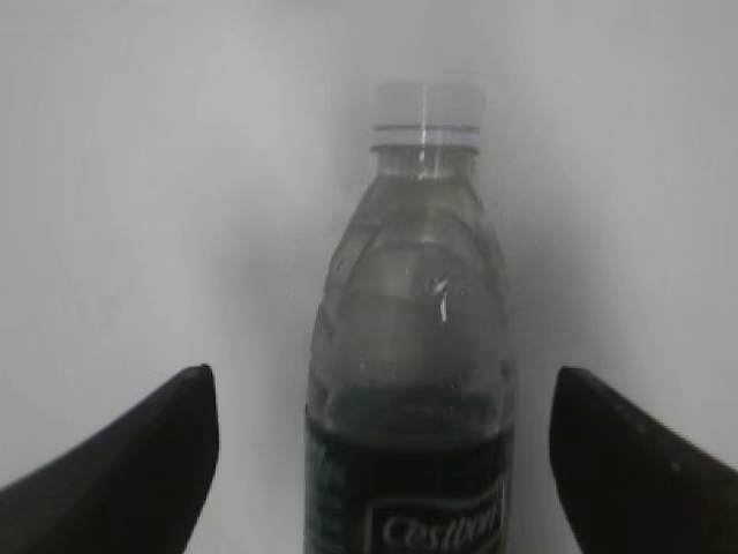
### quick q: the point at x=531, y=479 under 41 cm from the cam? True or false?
true

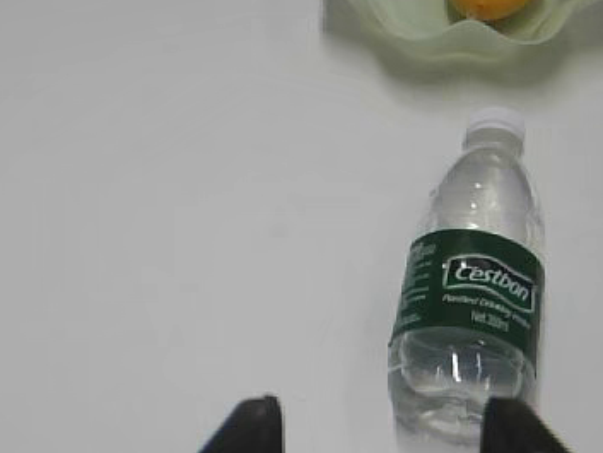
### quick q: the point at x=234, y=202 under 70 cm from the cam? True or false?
true

